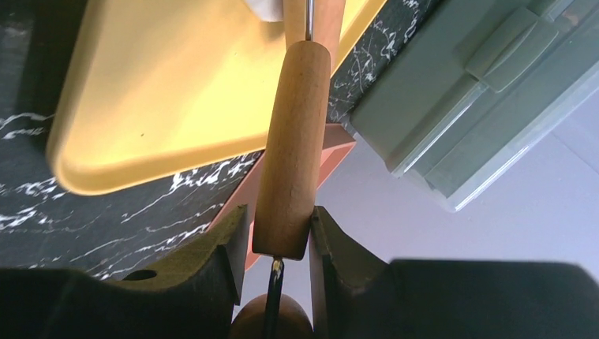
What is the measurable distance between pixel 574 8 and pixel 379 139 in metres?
0.27

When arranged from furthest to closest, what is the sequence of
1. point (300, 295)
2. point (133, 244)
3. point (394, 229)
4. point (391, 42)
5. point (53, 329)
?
point (300, 295), point (394, 229), point (391, 42), point (133, 244), point (53, 329)

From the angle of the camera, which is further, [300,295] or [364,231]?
[300,295]

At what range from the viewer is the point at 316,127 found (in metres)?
0.14

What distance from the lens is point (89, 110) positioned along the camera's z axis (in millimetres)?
142

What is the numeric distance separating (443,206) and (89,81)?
476mm

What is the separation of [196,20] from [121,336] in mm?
143

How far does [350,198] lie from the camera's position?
2.462 feet

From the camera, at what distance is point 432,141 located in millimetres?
472

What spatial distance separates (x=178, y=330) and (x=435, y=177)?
49.3 cm

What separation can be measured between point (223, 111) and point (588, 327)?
0.22 metres

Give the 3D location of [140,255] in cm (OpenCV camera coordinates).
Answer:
(-14.5, 7.8, 30.9)

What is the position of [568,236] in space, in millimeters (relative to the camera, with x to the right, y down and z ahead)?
(482, 119, 612)

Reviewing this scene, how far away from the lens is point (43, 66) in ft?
0.39

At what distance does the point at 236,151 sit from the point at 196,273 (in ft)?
0.67

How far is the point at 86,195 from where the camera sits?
18.8 centimetres

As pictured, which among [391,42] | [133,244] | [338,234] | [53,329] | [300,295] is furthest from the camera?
[300,295]

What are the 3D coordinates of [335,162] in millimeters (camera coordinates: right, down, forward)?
(59, -11, 561)

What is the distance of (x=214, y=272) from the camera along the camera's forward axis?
0.08 m

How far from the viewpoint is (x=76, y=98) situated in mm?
121

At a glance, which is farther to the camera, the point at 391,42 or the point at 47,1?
the point at 391,42

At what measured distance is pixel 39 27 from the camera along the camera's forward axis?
0.354 ft

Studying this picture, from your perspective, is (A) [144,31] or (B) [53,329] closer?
(B) [53,329]
